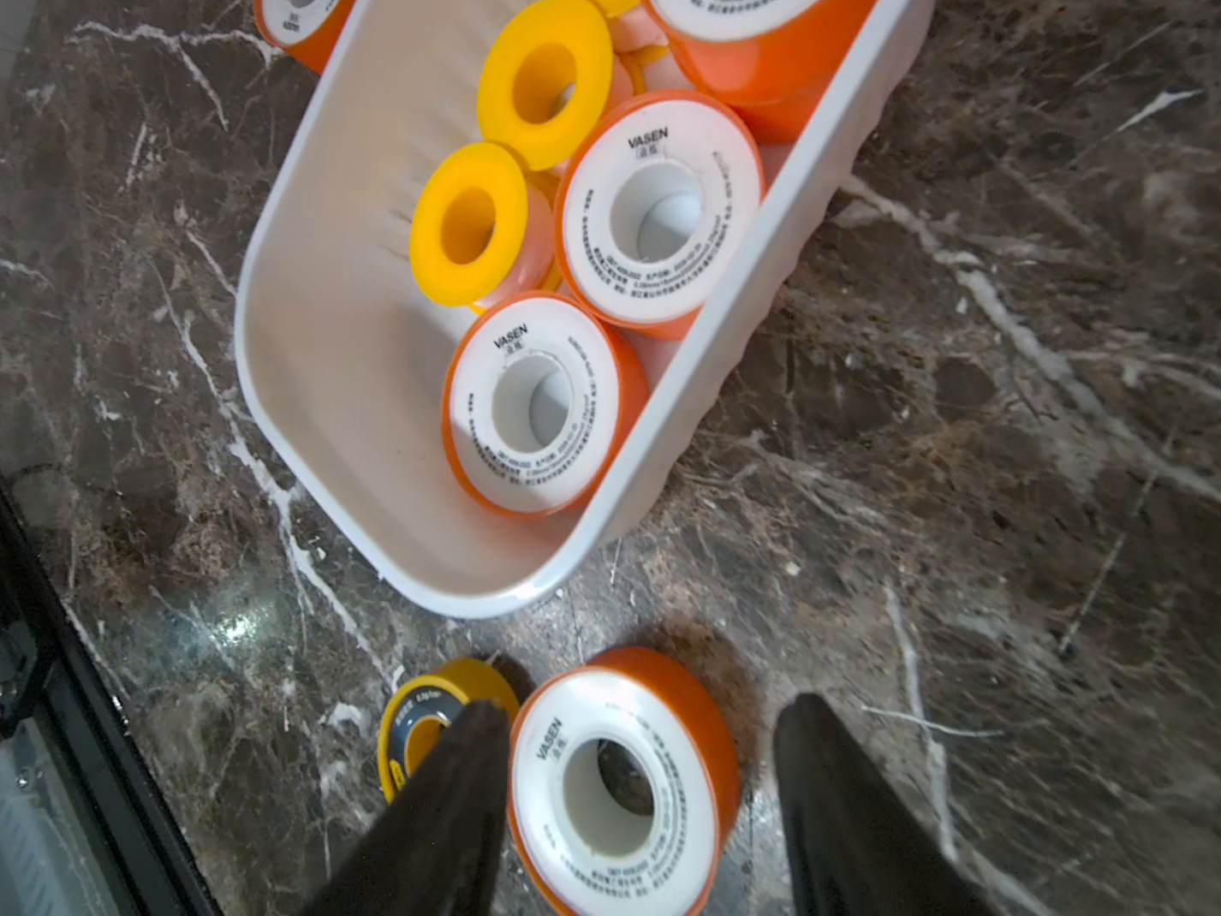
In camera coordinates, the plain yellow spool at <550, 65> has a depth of 21 centimeters.
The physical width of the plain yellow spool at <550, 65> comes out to 6 centimeters.
